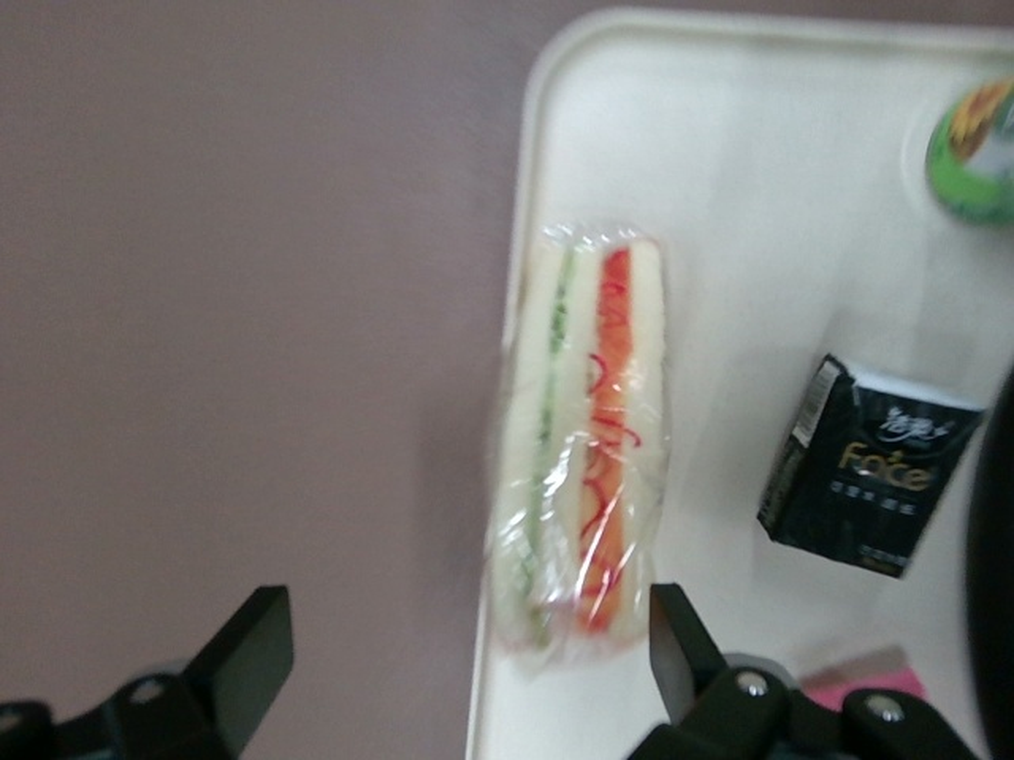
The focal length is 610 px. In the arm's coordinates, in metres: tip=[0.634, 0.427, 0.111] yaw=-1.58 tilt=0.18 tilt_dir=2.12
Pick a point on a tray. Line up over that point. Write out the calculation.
Tray: pixel (745, 238)
Where the gripper would land: (523, 467)
Gap right in the image ≈ 0.083 m
Gap up in the image ≈ 0.086 m
Image right, in the arm's axes = (cos(yaw), sin(yaw)) = (cos(-1.58), sin(-1.58)) = (-0.009, -1.000)
Image up, in the arm's axes = (-sin(yaw), cos(yaw)) = (1.000, -0.009)
Move = gap right × image right + gap up × image up = 0.083 × (-0.009, -1.000) + 0.086 × (1.000, -0.009) = (0.085, -0.084) m
New position = tip + move = (0.634, 0.427) + (0.085, -0.084) = (0.719, 0.343) m
Length of the move = √(0.085² + (-0.084)²) = 0.120 m
Lined up to begin with (within 0.02 m)? 0.120 ≥ 0.02, so no
